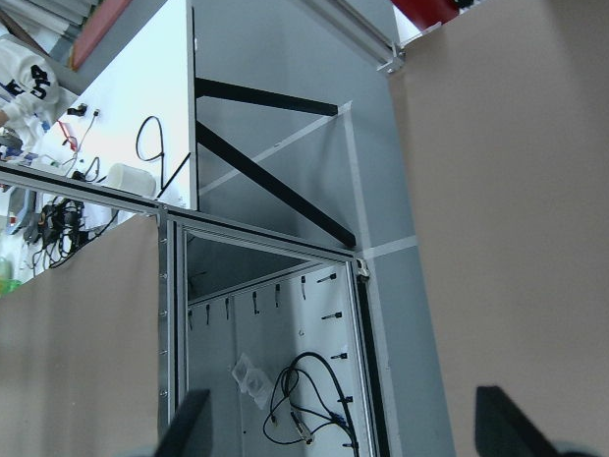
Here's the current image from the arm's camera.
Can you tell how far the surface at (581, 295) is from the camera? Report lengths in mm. 448 millimeters
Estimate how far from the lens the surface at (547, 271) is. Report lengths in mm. 472 millimeters
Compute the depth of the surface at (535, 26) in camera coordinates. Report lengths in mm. 513 millimeters
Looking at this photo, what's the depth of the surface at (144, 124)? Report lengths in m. 1.086 meters
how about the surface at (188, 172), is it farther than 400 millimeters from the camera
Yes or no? yes
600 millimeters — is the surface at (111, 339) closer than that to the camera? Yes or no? no
